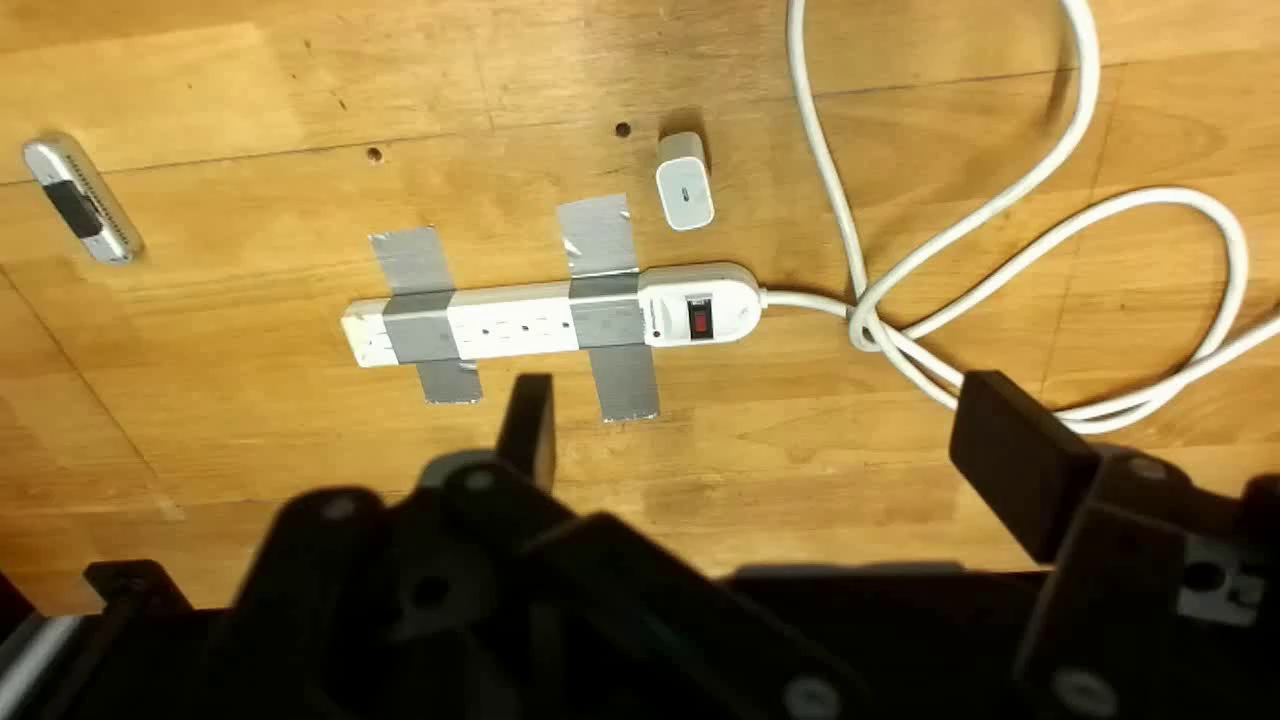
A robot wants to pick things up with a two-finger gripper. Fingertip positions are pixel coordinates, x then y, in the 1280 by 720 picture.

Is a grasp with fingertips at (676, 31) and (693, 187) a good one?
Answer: No

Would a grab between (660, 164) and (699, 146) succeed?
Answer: No

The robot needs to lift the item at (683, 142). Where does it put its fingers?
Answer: [[644, 181], [726, 168]]

